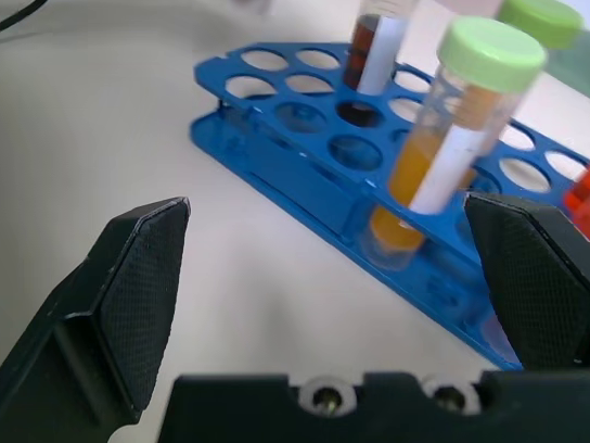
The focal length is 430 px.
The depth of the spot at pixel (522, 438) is 4 cm.
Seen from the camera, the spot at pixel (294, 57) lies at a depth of 26 cm.
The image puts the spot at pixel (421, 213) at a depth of 18 cm.
